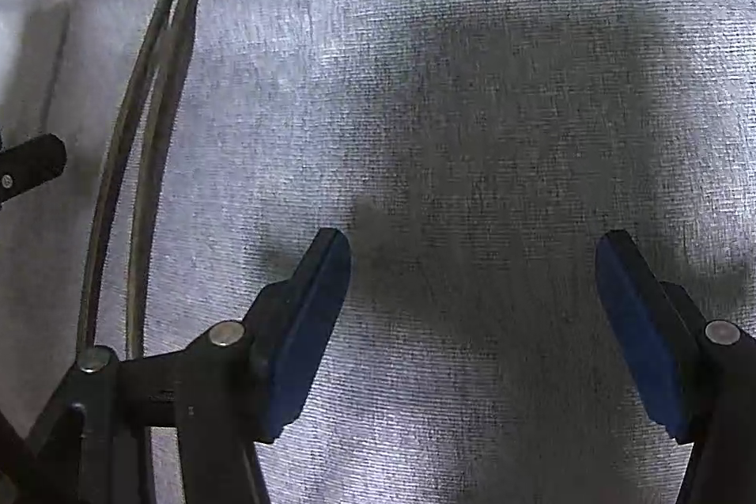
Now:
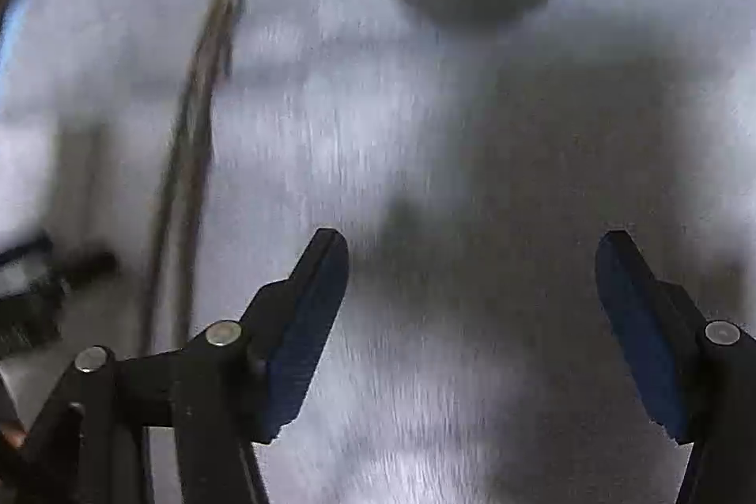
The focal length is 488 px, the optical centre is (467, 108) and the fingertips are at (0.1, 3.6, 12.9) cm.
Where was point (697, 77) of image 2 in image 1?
[745, 17]
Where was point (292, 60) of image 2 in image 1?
out of view
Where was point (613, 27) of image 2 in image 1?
out of view
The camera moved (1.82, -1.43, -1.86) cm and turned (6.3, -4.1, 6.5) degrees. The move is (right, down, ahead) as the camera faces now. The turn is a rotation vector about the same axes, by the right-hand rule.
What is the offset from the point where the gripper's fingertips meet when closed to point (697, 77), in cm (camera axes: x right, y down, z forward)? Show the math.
In image 1: (745, 17)
Lens distortion: too large to triangulate
Estimated depth ≈ 15.3 cm
Right of the camera ≈ 7.8 cm
Down from the camera ≈ -1.1 cm
Offset = (right, down, depth) − fingertips = (7.8, -1.1, 15.3) − (0.1, 3.6, 12.9) = (7.7, -4.7, 2.4) cm
Between the fingers? no
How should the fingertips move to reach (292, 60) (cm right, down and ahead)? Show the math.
In image 1: out of view, so can't triangulate
Estimated depth ≈ 20.3 cm
Right of the camera ≈ -7.7 cm
Down from the camera ≈ -2.1 cm
Offset = (right, down, depth) − fingertips = (-7.7, -2.1, 20.3) − (0.1, 3.6, 12.9) = (-7.8, -5.7, 7.4) cm
Between the fingers? no
